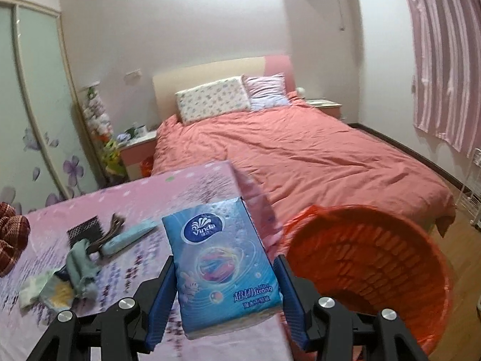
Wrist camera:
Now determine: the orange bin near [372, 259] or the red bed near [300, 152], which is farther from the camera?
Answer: The red bed
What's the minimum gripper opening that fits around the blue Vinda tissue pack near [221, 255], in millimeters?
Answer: About 46 mm
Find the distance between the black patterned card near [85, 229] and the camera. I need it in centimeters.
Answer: About 37.6 cm
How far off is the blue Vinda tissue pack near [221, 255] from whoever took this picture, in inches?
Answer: About 4.1 in
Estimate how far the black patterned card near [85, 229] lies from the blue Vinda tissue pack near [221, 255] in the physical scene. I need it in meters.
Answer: About 0.393 m
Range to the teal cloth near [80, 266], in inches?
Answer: About 10.0 in
